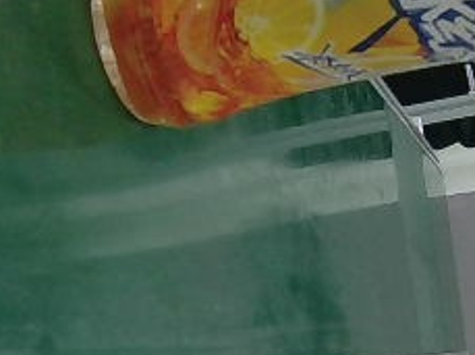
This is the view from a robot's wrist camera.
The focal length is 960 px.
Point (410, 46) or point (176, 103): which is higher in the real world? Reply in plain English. The one that's higher is point (410, 46).
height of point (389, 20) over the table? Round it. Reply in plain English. Point (389, 20) is 0.10 metres above the table.
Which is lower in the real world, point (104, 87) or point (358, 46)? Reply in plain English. The one that's lower is point (104, 87).
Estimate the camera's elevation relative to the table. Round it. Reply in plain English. The lens's height over the table is 0.13 metres.
